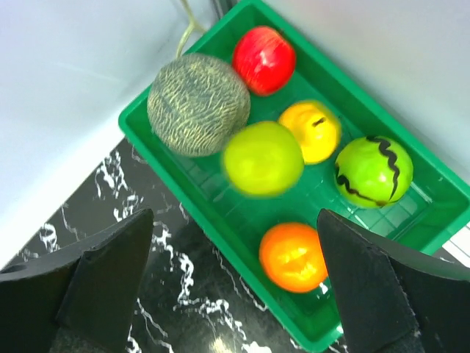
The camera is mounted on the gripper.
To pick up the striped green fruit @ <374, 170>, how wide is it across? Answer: 3.2 inches
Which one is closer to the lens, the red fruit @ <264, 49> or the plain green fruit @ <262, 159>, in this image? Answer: The plain green fruit
